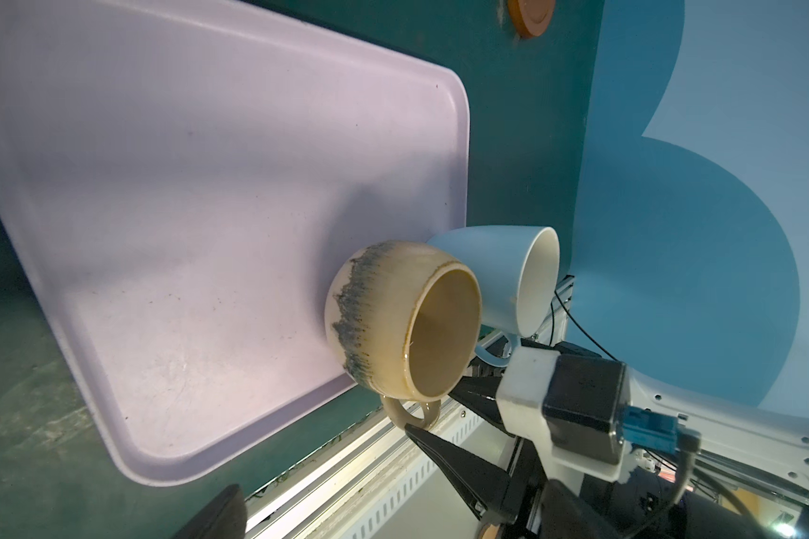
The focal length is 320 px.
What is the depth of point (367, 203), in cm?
24.1
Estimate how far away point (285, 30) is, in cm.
17.3
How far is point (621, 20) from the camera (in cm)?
50.0
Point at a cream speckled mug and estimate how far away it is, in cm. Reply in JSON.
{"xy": [403, 300], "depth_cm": 17.4}
